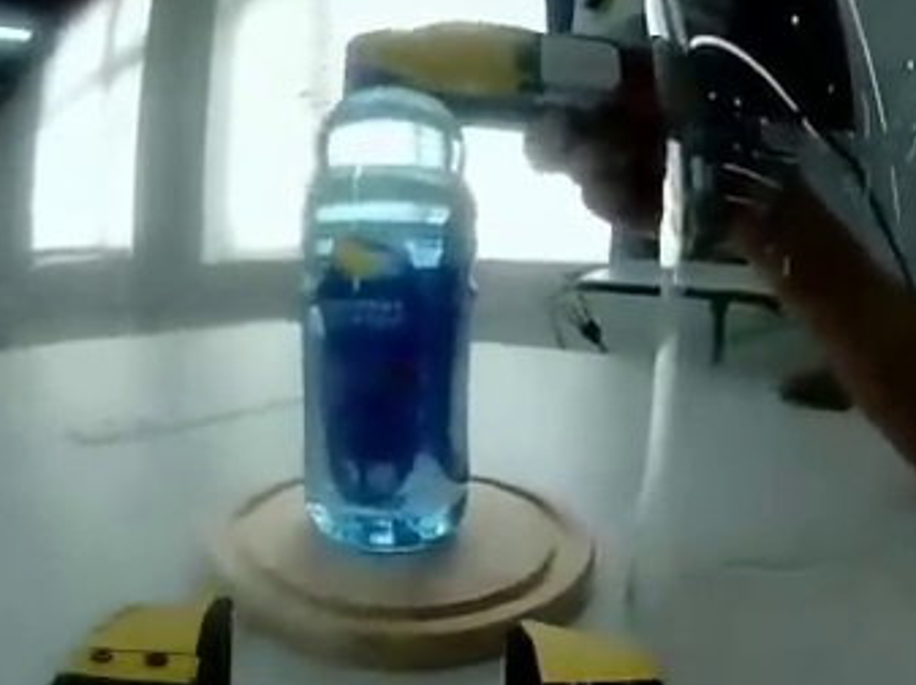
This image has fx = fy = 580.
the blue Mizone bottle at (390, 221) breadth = 6.2 cm.
